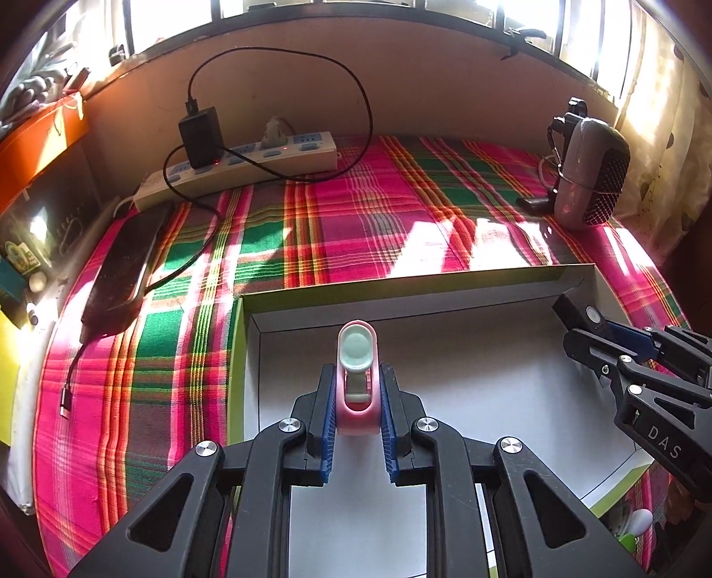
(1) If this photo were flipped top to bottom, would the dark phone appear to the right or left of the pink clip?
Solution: left
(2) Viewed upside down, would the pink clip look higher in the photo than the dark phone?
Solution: yes
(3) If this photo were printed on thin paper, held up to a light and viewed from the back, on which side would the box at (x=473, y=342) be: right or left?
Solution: left
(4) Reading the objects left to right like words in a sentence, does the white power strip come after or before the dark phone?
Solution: after
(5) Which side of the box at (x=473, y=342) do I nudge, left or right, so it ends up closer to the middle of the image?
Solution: right
